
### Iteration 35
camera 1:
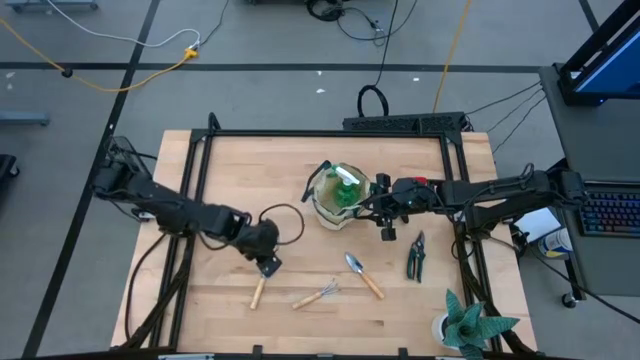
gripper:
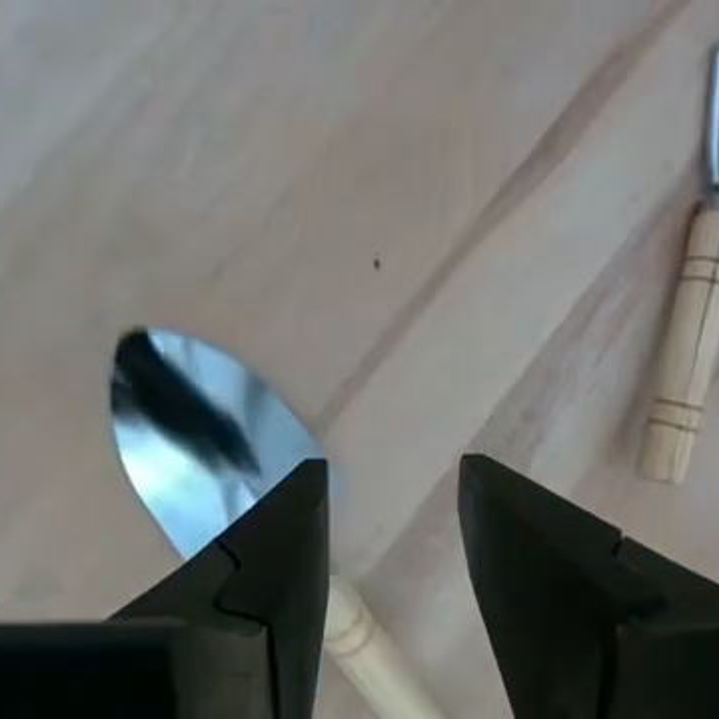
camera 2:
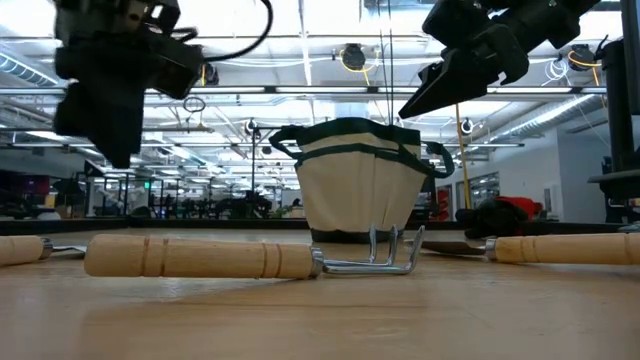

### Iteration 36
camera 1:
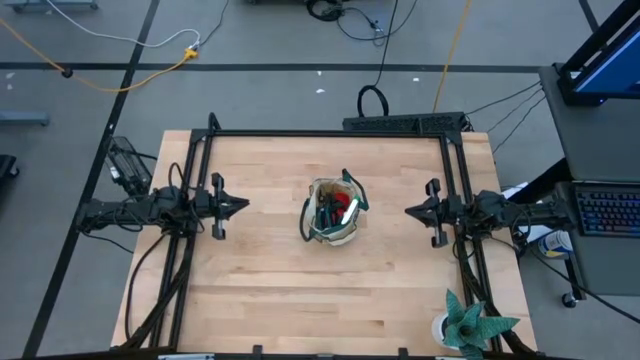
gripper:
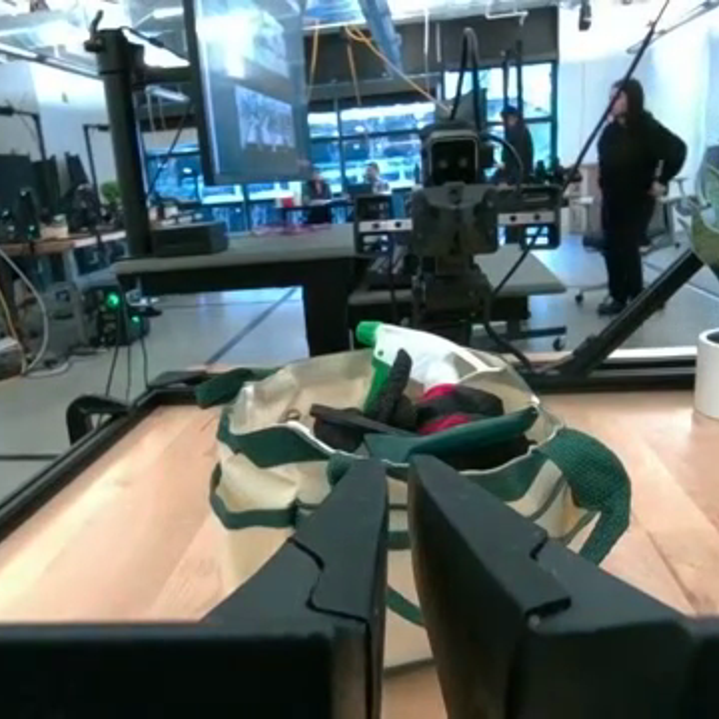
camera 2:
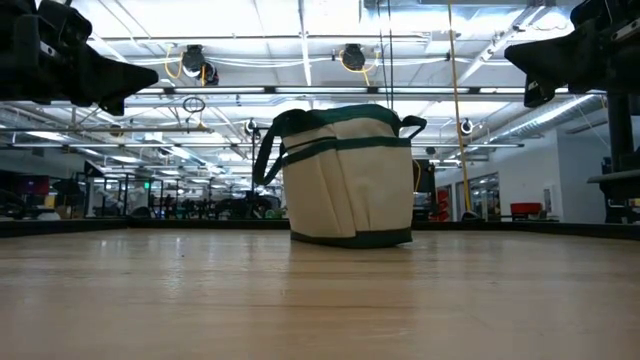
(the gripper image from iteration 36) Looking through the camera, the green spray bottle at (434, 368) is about 369 millimetres away.
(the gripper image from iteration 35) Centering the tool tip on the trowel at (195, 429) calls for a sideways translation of 47 millimetres to the left.
